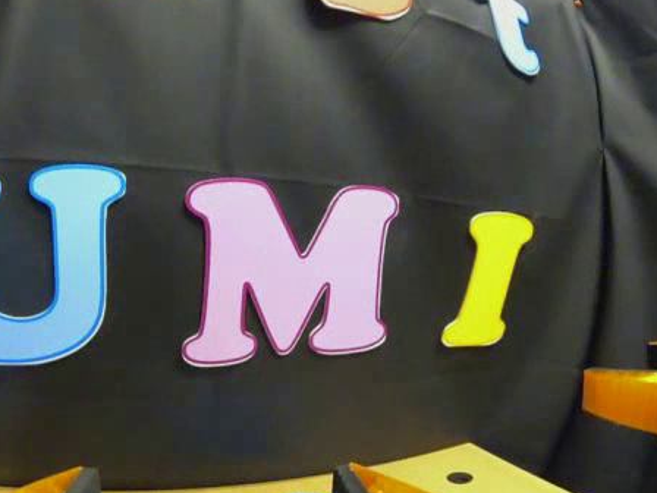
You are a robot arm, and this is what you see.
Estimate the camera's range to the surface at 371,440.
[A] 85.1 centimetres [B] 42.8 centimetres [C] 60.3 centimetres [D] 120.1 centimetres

A

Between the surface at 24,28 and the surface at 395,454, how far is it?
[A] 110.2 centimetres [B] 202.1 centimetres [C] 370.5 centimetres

A

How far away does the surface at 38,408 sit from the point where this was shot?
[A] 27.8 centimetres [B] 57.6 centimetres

B

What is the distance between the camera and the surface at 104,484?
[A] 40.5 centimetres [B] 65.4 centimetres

B

